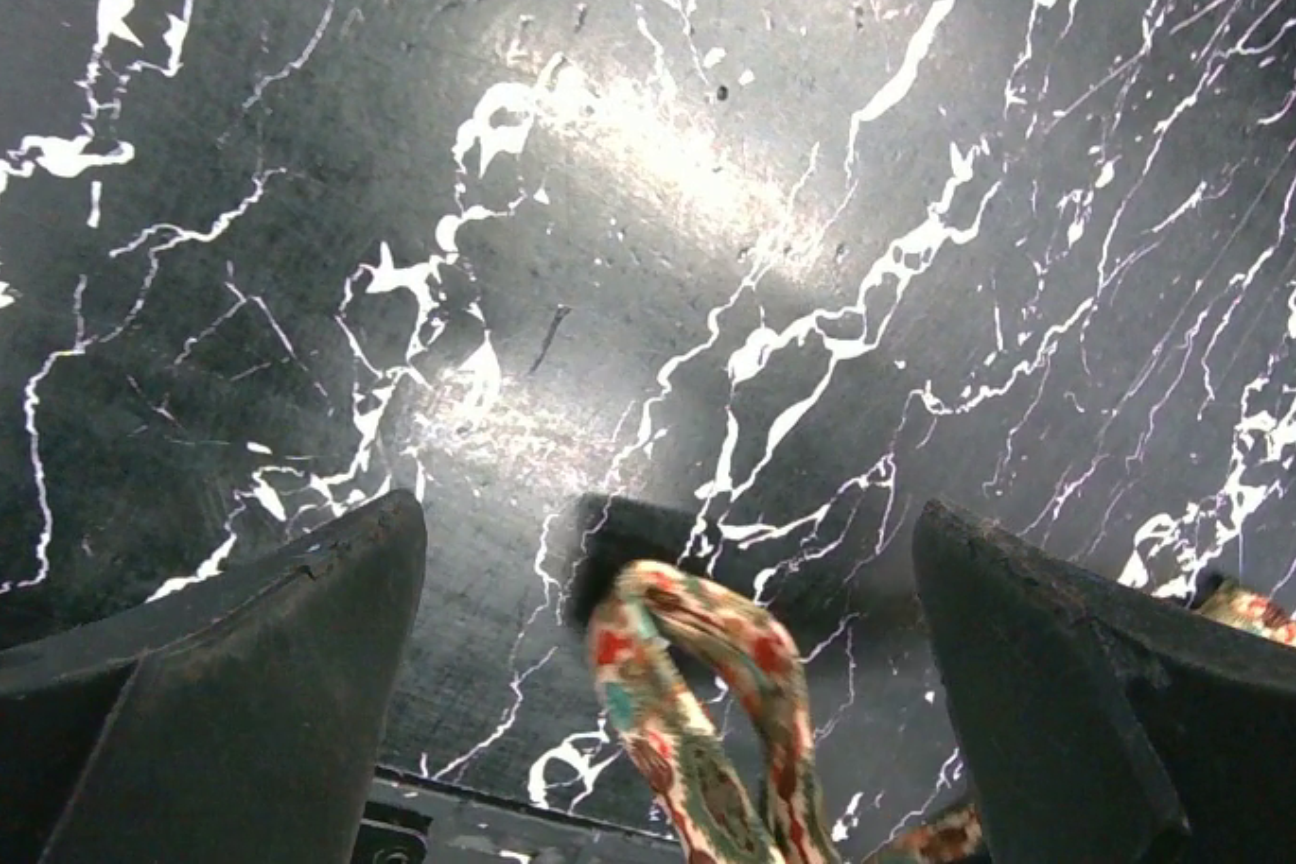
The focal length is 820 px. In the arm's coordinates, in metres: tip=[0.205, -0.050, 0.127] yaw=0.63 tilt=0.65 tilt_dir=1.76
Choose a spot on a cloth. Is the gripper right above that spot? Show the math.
Cloth: at (663, 609)
Going straight down, the gripper lands at: (555, 370)
Gap right in the image: about 0.028 m
Gap up in the image: about -0.076 m
Image right, in the arm's axes = (cos(yaw), sin(yaw)) = (cos(0.63), sin(0.63)) = (0.808, 0.589)
Image up, in the arm's axes = (-sin(yaw), cos(yaw)) = (-0.589, 0.808)
Move = gap right * image right + gap up * image up = 0.028 * (0.808, 0.589) + (-0.076) * (-0.589, 0.808) = (0.067, -0.045) m
New position = tip + move = (0.205, -0.050) + (0.067, -0.045) = (0.272, -0.095) m
Length of the move = sqrt(0.067^2 + (-0.045)^2) = 0.081 m
Lined up (within 0.02 m)? 0.081 >= 0.02, so no
